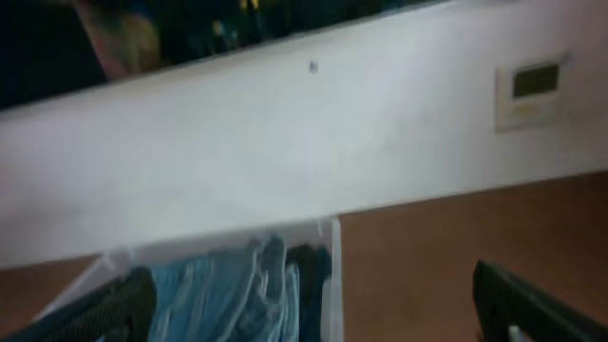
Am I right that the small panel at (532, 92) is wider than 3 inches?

no

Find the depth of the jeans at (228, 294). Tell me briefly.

The camera is 14.1 inches from the jeans at (228, 294).

